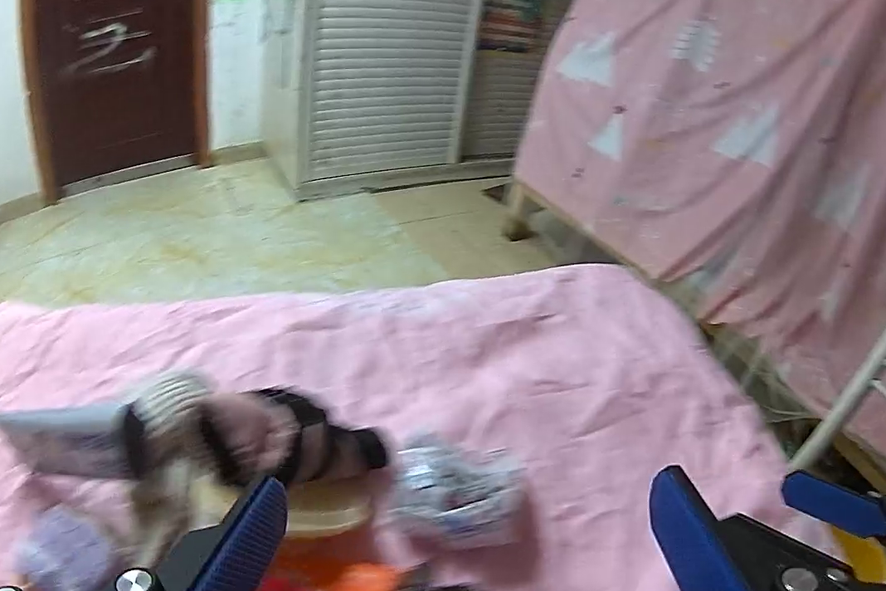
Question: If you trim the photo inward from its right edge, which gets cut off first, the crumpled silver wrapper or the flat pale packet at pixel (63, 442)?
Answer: The crumpled silver wrapper.

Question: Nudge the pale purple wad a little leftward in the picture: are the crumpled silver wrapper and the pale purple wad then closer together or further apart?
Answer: Further apart.

